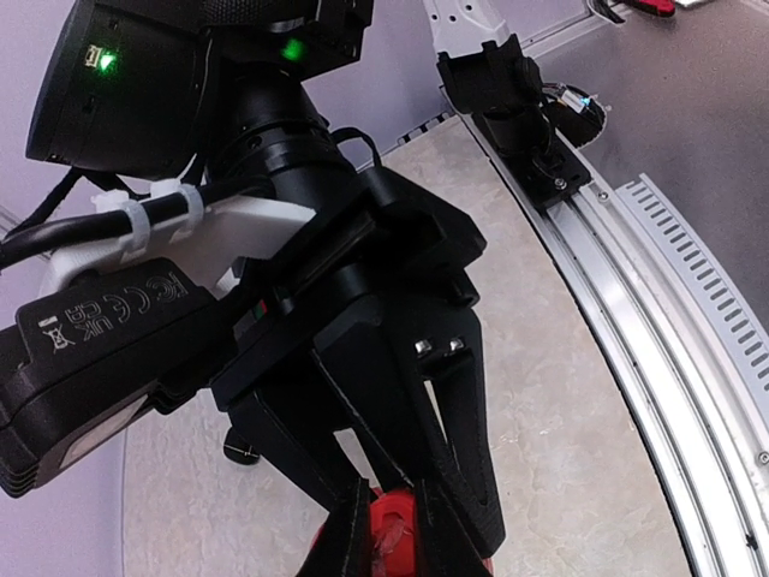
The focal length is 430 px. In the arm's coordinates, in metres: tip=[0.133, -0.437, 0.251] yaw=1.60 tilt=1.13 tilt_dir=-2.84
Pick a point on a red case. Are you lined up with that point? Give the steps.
Red case: at (398, 529)
Going straight down, the gripper lands at: (398, 500)
Gap right in the picture ≈ 0.000 m
Gap up in the picture ≈ -0.008 m
Picture right, in the arm's axes = (cos(yaw), sin(yaw)) = (cos(1.60), sin(1.60)) = (-0.029, 1.000)
Picture up, in the arm's axes = (-sin(yaw), cos(yaw)) = (-1.000, -0.029)
Move = gap right × picture right + gap up × picture up = 0.000 × (-0.029, 1.000) + (-0.008) × (-1.000, -0.029) = (0.008, 0.000) m
Goal = tip + move = (0.133, -0.437) + (0.008, 0.000) = (0.141, -0.437) m
Distance to move = √(0.008² + 0.000²) = 0.008 m
Lined up (within 0.02 m)? 0.008 < 0.02, so yes
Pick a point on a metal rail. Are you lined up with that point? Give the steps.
Metal rail: at (649, 301)
Going straight down, the gripper lands at: (398, 500)
Gap right in the picture ≈ 0.111 m
Gap up in the picture ≈ 0.150 m
Picture right, in the arm's axes = (cos(yaw), sin(yaw)) = (cos(1.60), sin(1.60)) = (-0.029, 1.000)
Picture up, in the arm's axes = (-sin(yaw), cos(yaw)) = (-1.000, -0.029)
Move = gap right × picture right + gap up × picture up = 0.111 × (-0.029, 1.000) + 0.150 × (-1.000, -0.029) = (-0.153, 0.107) m
Goal = tip + move = (0.133, -0.437) + (-0.153, 0.107) = (-0.020, -0.330) m
Distance to move = √((-0.153)² + 0.107²) = 0.187 m
Lined up (within 0.02 m)? 0.187 ≥ 0.02, so no
